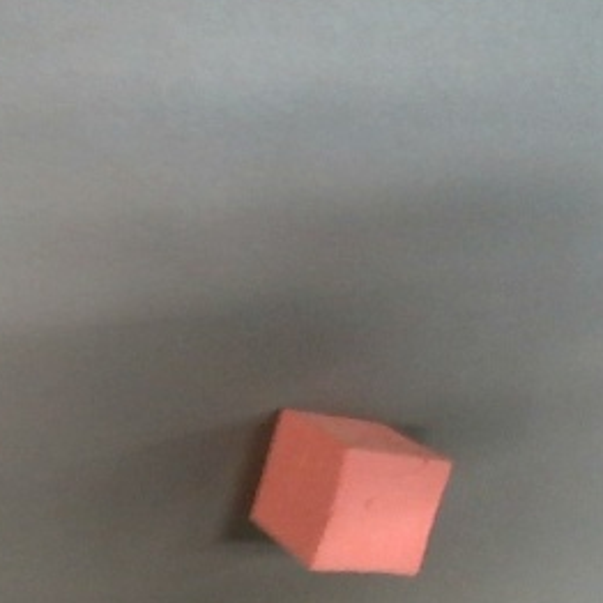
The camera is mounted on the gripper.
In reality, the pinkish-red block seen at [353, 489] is 3.3 in wide.
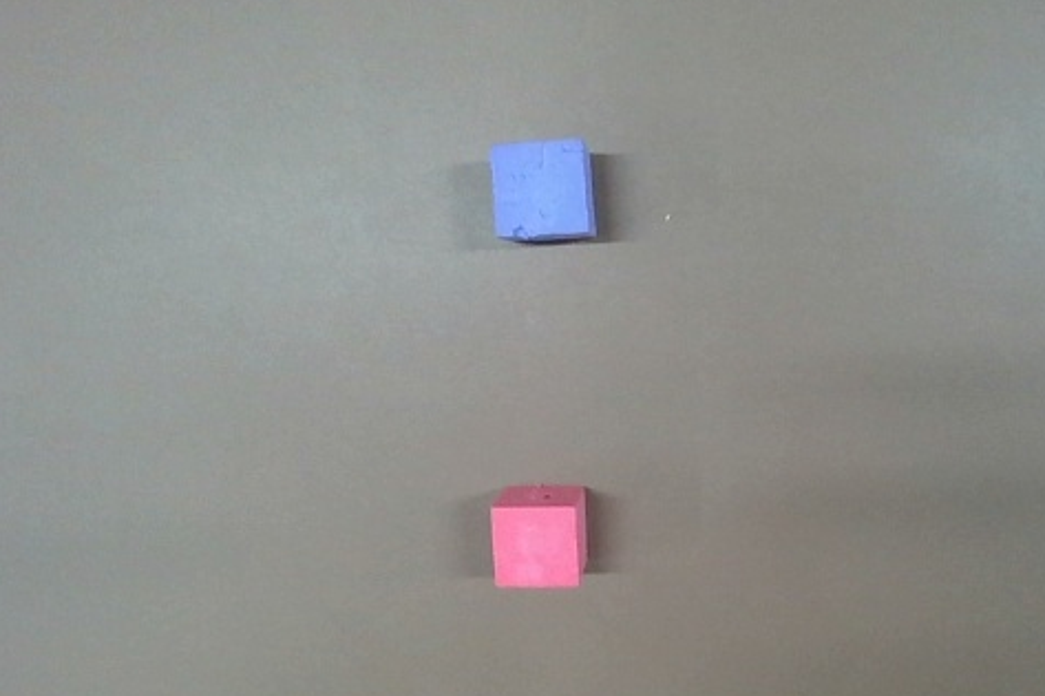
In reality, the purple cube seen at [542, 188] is 2.5 in wide.
